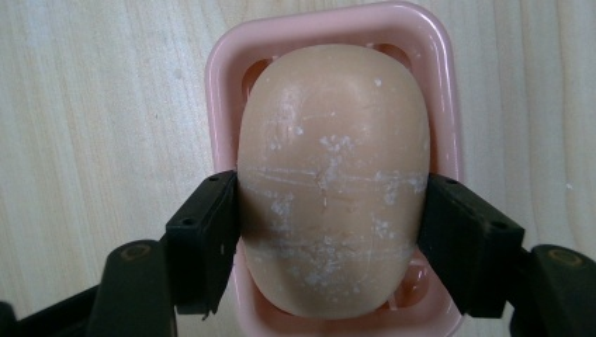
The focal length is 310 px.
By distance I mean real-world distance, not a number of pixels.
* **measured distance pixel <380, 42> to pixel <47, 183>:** 6.4 in.
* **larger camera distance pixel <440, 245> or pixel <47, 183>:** Pixel <47, 183>.
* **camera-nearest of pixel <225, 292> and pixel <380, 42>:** Pixel <380, 42>.
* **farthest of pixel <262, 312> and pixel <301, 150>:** Pixel <262, 312>.
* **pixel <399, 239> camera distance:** 3.2 in.
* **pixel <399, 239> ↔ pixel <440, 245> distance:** 0.4 in.
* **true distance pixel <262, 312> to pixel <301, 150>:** 2.7 in.
